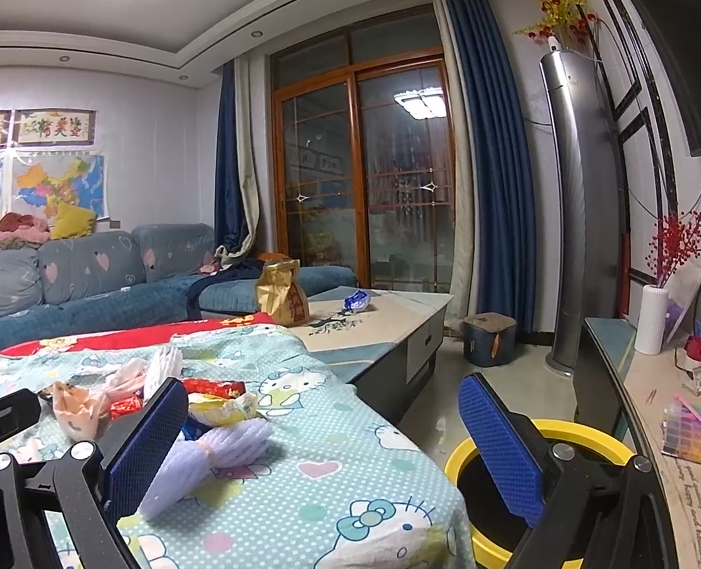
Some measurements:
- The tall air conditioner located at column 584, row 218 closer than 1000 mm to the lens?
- no
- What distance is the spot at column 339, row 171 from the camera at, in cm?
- 268.2 cm
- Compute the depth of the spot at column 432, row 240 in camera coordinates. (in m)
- 2.478 m
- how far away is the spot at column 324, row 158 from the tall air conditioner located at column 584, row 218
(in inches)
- 82.5 in
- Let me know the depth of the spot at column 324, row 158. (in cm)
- 272.5 cm
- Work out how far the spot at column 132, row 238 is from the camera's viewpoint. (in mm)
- 2493 mm
